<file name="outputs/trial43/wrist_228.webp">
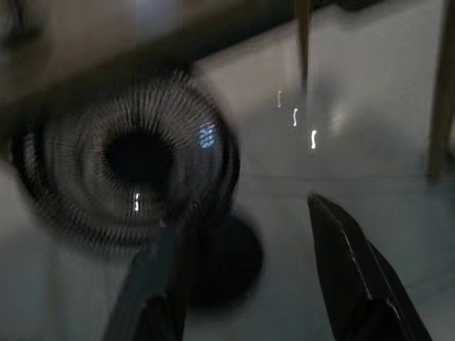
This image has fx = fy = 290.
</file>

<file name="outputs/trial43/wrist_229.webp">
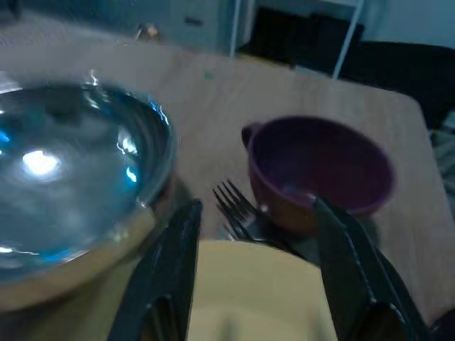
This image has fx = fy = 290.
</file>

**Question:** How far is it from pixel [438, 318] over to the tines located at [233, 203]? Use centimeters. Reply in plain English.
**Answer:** Taking depth into account, pixel [438, 318] and the tines located at [233, 203] are 15.5 centimeters apart.

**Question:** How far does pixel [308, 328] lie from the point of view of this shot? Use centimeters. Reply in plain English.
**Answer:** The depth of pixel [308, 328] is 16.8 centimeters.

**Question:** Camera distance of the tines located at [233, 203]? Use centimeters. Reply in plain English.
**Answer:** Looking through the camera, the tines located at [233, 203] are about 23.4 centimeters away.

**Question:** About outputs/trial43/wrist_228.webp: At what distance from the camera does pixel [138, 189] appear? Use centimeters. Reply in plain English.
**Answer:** Pixel [138, 189] is at a depth of 48.8 centimeters.

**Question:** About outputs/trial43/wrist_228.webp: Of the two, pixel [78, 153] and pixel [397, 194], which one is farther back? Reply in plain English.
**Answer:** Seen from the camera, of pixel [78, 153] and pixel [397, 194] the further one is pixel [397, 194].

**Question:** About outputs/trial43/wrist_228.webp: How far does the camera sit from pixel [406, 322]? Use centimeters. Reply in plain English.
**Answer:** In camera coordinates, pixel [406, 322] has a depth of 6.2 centimeters.

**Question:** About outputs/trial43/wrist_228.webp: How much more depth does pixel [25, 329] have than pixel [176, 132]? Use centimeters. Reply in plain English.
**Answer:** Along the depth axis, pixel [25, 329] lies beyond pixel [176, 132] by 35.0 centimeters.

